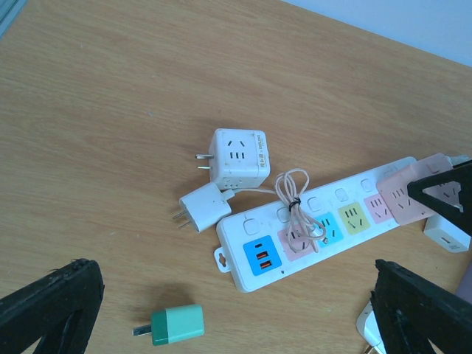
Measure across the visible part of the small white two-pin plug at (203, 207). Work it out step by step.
True span ≈ 6.0 cm
Endpoints: (186, 217), (233, 192)
Span in pixels = √((233 − 186)² + (217 − 192)²) = 53 px
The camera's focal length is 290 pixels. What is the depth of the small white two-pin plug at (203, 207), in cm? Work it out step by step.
Distance from the camera = focal length × true span / span in pixels = 290 × 6.0 / 53 = 32.8 cm
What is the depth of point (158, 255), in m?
0.303
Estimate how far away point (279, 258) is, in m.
0.301
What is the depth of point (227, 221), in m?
0.304
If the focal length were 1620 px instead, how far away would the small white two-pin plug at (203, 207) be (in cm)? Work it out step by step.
Distance from the camera = focal length × true span / span in pixels = 1620 × 6.0 / 53 = 183.4 cm
